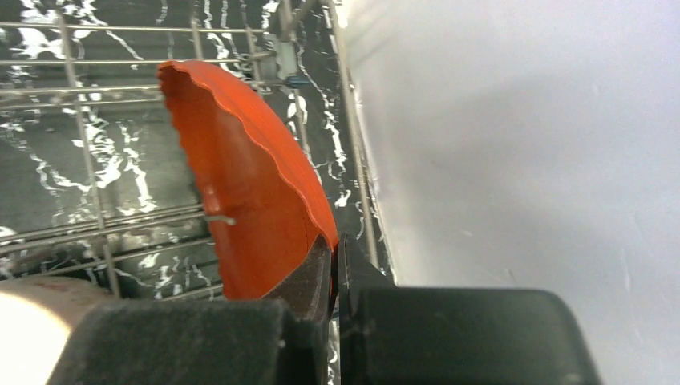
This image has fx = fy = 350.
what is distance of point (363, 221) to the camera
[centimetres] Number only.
38.6
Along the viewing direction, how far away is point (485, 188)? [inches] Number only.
10.8
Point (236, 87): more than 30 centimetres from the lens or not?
No.
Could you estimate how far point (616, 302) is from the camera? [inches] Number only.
8.0
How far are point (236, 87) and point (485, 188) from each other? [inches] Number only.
8.3
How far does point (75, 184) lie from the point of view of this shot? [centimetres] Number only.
27.6
